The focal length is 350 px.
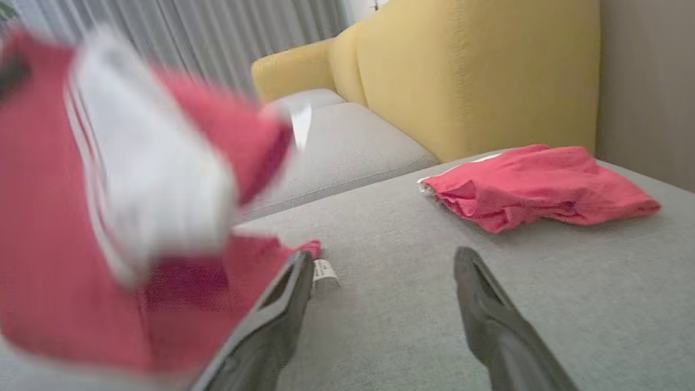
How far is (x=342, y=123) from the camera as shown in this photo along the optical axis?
3.648 ft

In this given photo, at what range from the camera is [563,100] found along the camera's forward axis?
0.65 m

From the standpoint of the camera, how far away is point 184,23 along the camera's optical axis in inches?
133.78

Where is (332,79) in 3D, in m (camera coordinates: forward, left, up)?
(2.813, 0.110, 0.887)

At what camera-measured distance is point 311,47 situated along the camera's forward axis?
2.82 metres

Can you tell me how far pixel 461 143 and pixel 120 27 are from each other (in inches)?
145.25

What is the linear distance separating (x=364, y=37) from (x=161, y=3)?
275.5cm

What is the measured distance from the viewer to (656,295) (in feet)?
0.69

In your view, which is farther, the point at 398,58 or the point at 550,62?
the point at 398,58

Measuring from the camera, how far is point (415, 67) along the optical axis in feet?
2.66

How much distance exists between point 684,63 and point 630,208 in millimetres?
440

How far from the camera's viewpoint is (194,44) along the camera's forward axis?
136.03 inches

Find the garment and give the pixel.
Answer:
(68, 232)

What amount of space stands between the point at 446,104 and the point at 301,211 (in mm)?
378

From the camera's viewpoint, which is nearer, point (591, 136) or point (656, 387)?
point (656, 387)

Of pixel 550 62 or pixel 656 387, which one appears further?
pixel 550 62

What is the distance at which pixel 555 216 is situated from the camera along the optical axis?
29.5 centimetres

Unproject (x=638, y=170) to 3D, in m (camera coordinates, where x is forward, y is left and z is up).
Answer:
(0.634, -0.568, 0.053)

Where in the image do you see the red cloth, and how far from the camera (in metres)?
(541,187), 0.284 metres
